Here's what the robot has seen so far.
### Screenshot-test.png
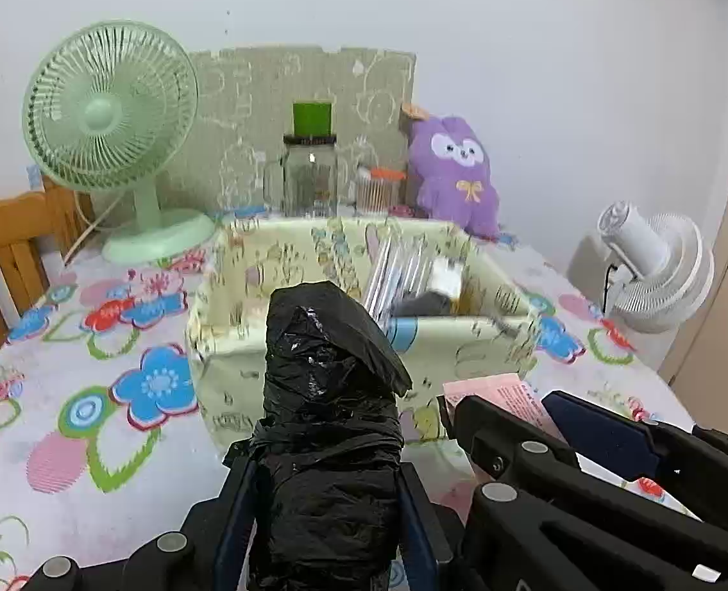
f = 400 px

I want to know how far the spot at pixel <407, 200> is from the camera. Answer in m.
approximately 0.694 m
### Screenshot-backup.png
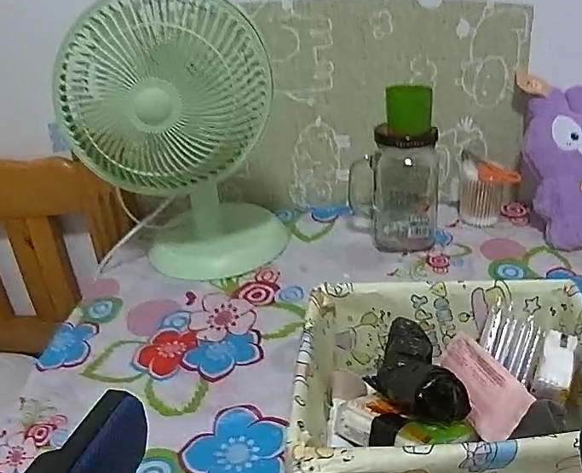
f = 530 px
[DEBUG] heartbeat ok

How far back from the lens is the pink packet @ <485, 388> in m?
approximately 0.293 m
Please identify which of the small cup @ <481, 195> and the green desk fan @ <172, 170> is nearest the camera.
the green desk fan
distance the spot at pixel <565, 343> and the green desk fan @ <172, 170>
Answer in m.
approximately 0.377 m
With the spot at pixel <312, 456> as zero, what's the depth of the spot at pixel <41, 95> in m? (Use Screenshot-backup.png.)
approximately 0.451 m
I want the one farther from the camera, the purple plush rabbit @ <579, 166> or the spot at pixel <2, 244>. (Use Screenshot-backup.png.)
the spot at pixel <2, 244>
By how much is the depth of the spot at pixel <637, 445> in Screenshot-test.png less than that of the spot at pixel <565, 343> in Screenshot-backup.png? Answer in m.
0.211 m
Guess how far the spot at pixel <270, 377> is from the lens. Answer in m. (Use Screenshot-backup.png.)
approximately 0.434 m
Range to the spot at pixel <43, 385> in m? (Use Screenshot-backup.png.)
approximately 0.437 m
